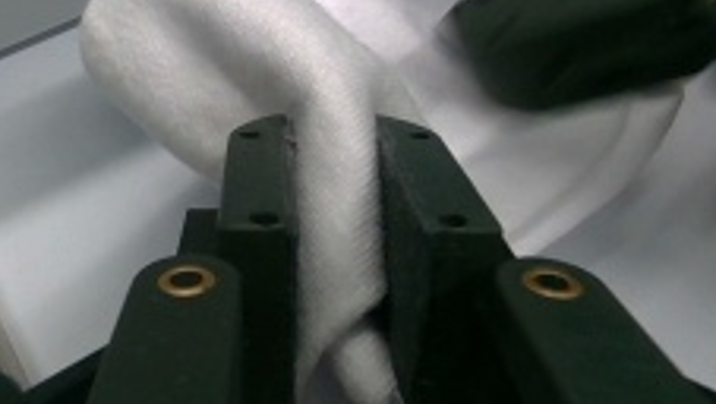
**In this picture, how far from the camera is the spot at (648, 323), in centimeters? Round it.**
Around 17 cm.

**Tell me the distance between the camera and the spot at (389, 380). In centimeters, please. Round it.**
Around 10 cm.

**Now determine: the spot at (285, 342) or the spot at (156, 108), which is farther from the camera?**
The spot at (156, 108).

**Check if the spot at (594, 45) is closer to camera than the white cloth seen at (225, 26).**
No.

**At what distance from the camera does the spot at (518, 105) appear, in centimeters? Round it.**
Around 14 cm.

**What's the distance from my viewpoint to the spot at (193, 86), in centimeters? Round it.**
Around 11 cm.

